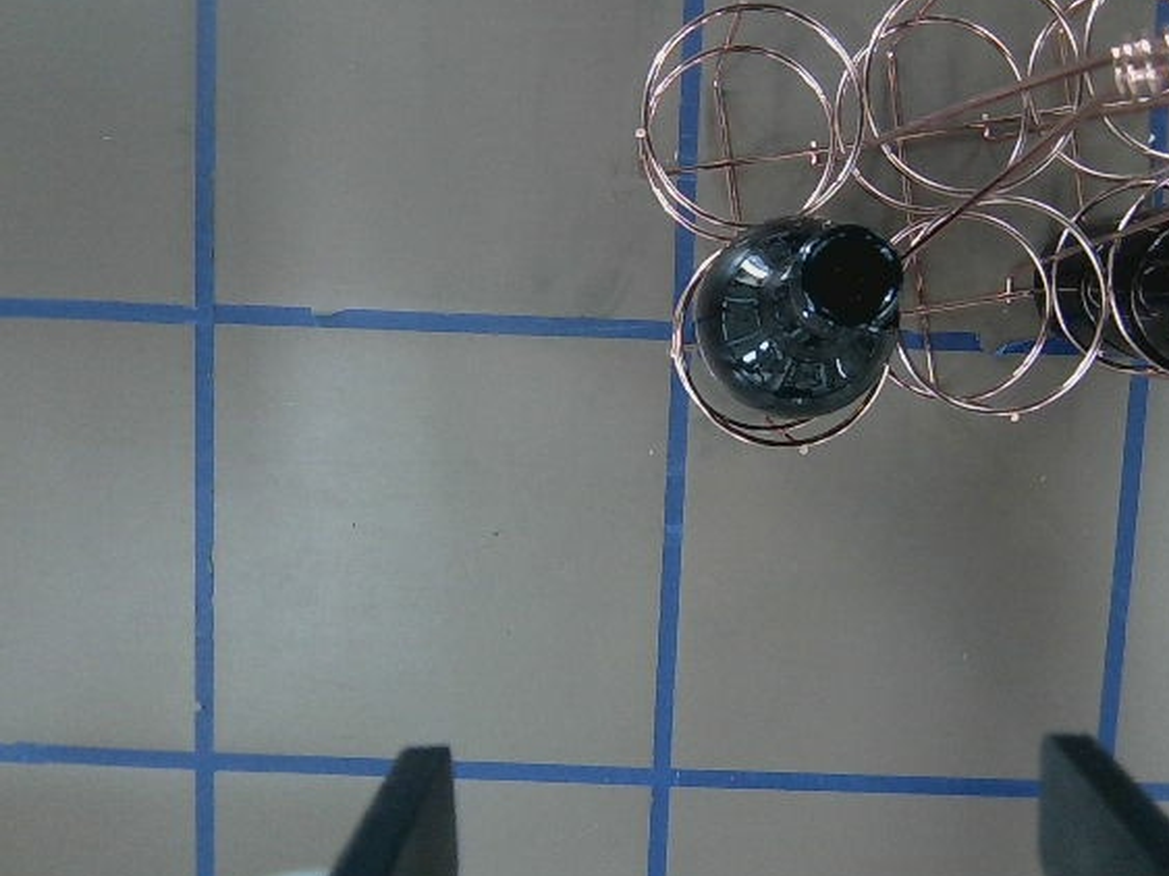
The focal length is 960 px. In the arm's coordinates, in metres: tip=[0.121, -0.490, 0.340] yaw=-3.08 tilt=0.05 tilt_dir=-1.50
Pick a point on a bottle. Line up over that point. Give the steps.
Bottle: at (796, 314)
Spot straight below the gripper: (695, 493)
Offset right in the picture ≈ 0.022 m
Offset up in the picture ≈ 0.079 m
Picture right, in the arm's axes = (cos(yaw), sin(yaw)) = (cos(-3.08), sin(-3.08)) = (-0.998, -0.062)
Picture up, in the arm's axes = (-sin(yaw), cos(yaw)) = (0.062, -0.998)
Move = offset right × picture right + offset up × picture up = 0.022 × (-0.998, -0.062) + 0.079 × (0.062, -0.998) = (-0.017, -0.080) m
Target = tip + move = (0.121, -0.490) + (-0.017, -0.080) = (0.104, -0.570) m
Length of the move = √((-0.017)² + (-0.080)²) = 0.082 m
Lined up already (within 0.02 m)? 0.082 ≥ 0.02, so no
